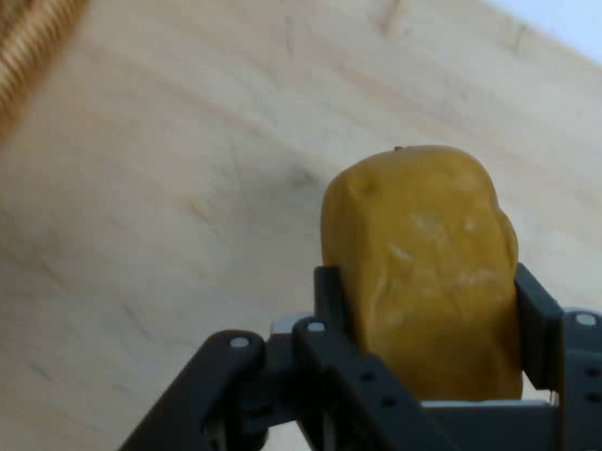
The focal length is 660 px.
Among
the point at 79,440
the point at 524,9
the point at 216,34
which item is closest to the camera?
the point at 79,440

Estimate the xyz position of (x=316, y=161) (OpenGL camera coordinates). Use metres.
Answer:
(0.007, 0.029, -0.295)

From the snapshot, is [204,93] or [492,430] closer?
[492,430]

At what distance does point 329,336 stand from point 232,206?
15.1cm

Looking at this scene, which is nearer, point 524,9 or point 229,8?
point 229,8

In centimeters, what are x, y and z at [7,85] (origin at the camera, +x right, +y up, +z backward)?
(-9.1, 4.3, -20.8)

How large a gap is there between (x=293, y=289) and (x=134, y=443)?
0.571 ft

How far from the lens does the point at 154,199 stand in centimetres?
27.6

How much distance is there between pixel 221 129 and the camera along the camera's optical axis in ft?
0.95

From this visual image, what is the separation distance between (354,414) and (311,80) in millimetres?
218

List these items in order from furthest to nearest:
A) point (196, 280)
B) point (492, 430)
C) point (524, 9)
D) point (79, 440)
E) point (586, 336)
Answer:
point (524, 9) → point (196, 280) → point (79, 440) → point (586, 336) → point (492, 430)

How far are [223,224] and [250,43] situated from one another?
0.285 ft

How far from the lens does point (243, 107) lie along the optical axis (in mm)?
294

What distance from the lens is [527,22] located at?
36.7 cm

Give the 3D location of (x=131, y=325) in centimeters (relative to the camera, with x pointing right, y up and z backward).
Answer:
(-6.7, -4.0, -26.2)

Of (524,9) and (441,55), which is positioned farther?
(524,9)

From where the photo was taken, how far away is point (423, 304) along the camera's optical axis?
0.526ft

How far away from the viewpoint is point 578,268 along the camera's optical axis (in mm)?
308

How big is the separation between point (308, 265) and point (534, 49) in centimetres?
16.5

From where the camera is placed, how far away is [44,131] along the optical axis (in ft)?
0.90

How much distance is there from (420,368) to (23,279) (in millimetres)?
169

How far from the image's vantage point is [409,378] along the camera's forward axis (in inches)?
6.17

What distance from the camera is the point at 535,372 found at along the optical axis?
0.16 m
